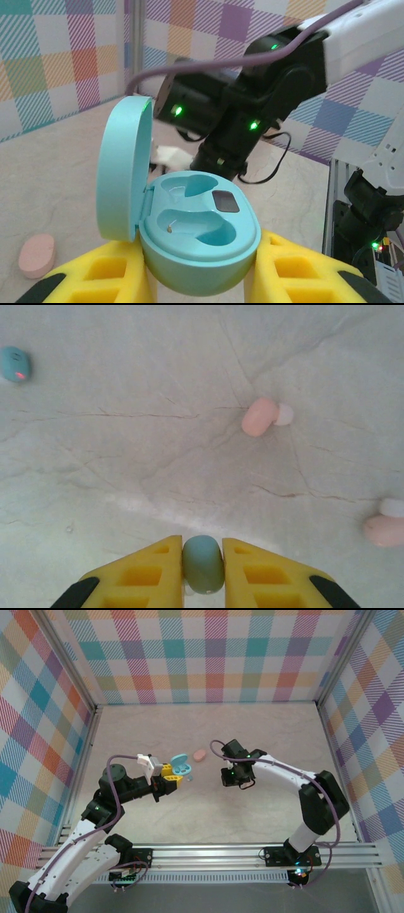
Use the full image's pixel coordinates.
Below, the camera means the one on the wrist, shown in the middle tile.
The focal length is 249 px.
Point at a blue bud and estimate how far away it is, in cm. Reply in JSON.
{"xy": [203, 565], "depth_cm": 8.2}
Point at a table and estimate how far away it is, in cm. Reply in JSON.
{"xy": [126, 462], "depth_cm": 16.5}
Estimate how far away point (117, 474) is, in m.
0.168
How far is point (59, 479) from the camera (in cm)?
18.0
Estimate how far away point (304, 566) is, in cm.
6.7
